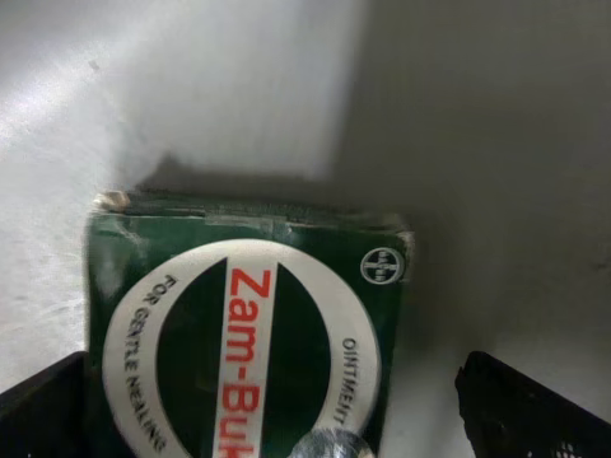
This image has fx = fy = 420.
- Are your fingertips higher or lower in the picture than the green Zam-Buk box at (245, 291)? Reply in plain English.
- The fingertips are lower in the picture.
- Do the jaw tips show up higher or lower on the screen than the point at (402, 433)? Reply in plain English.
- In the photo, the jaw tips appear higher than the point at (402, 433).
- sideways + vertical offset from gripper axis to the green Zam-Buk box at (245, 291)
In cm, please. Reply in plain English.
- 0.5 cm to the left and 2.7 cm up to line up with the green Zam-Buk box at (245, 291).
